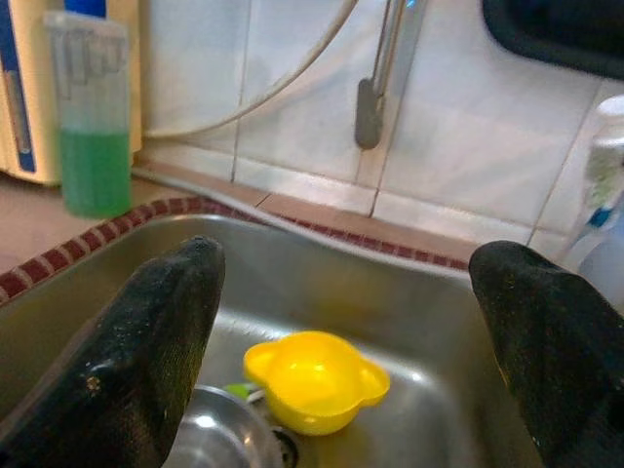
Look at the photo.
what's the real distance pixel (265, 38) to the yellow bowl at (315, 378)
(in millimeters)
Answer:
378 mm
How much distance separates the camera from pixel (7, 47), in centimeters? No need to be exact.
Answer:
32 cm
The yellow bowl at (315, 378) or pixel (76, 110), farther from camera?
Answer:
the yellow bowl at (315, 378)
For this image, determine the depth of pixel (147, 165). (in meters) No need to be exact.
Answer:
0.51 m
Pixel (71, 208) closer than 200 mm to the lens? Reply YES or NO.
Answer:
NO
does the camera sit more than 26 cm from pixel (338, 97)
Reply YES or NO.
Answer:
YES
